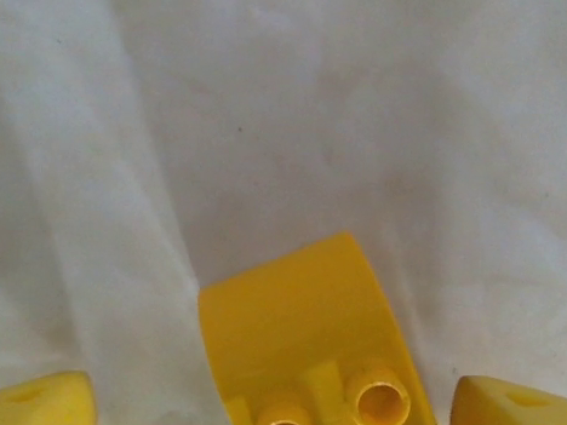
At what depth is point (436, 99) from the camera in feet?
0.307

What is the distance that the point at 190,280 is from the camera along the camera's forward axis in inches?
3.73

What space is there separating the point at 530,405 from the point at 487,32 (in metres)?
0.068

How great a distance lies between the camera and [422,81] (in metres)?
0.093

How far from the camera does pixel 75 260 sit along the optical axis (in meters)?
0.094

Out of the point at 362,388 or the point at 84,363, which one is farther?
the point at 84,363

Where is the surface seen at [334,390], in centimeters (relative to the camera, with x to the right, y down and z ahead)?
(0.8, 2.8, 7.5)

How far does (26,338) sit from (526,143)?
0.353 ft

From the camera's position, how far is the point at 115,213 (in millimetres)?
93

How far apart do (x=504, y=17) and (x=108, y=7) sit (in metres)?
0.076

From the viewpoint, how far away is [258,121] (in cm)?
9.3

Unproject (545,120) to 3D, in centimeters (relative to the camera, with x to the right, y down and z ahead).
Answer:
(5.1, -1.8, 9.4)

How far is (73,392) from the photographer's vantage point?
0.268 ft

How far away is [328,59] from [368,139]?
0.017m

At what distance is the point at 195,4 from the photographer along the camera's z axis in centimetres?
9.1

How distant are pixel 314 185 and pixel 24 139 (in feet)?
0.189

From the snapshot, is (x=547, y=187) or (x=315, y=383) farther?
(x=547, y=187)

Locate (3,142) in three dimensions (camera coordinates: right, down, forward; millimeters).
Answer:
(-55, -14, 92)

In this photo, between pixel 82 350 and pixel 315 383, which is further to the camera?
pixel 82 350

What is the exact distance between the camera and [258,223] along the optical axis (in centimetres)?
9.4
